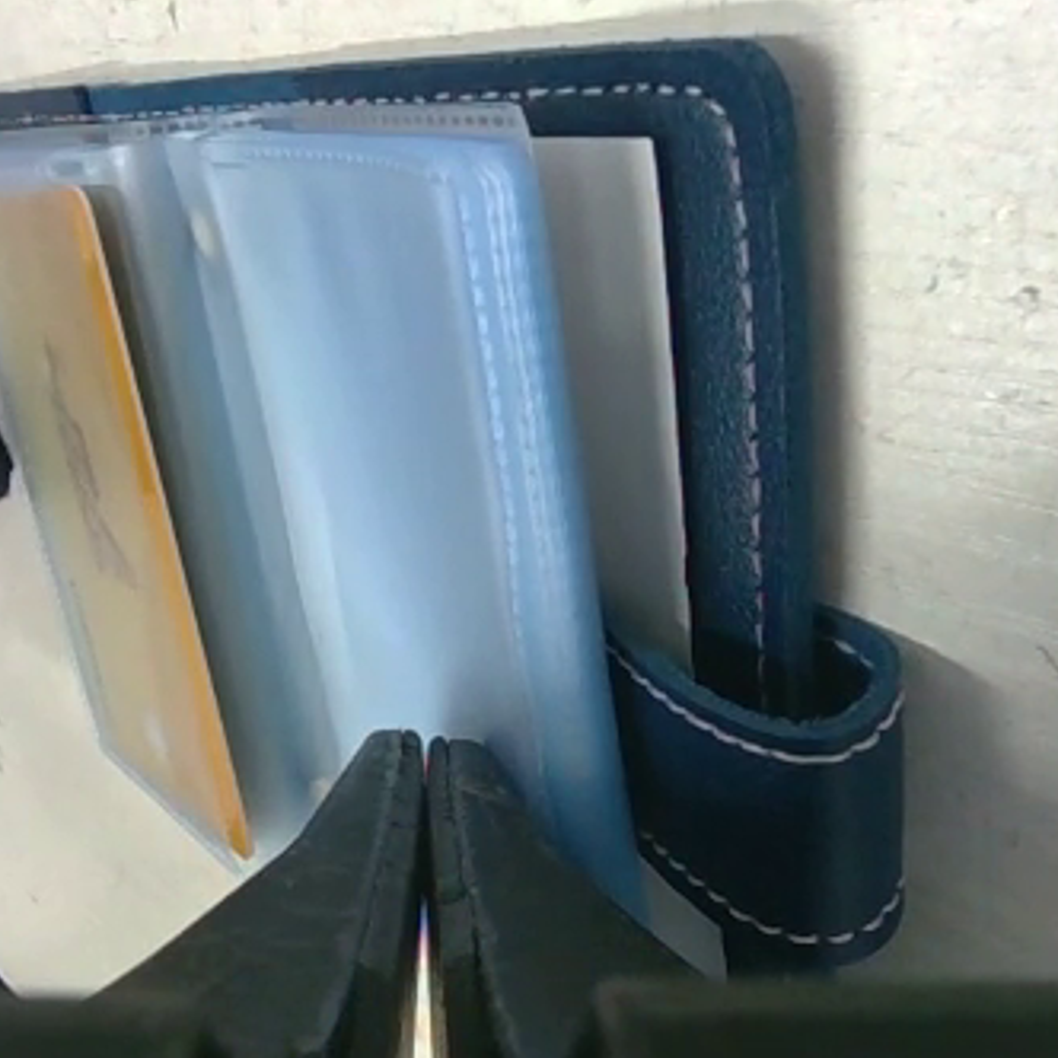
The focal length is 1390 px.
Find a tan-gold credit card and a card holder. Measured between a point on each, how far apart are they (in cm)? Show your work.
Tan-gold credit card: at (43, 288), depth ≈ 17.7 cm
Card holder: at (756, 728), depth ≈ 10.3 cm
Gap across the image ≈ 9.0 cm
Depth gap = 17.7 - 10.3 = 7.4 cm
Total distance = √(gap across the image² + depth gap²) = √(9.0² + 7.4²) = 11.7 cm
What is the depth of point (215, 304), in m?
0.148
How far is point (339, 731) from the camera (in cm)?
16.0
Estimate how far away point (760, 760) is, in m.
0.103
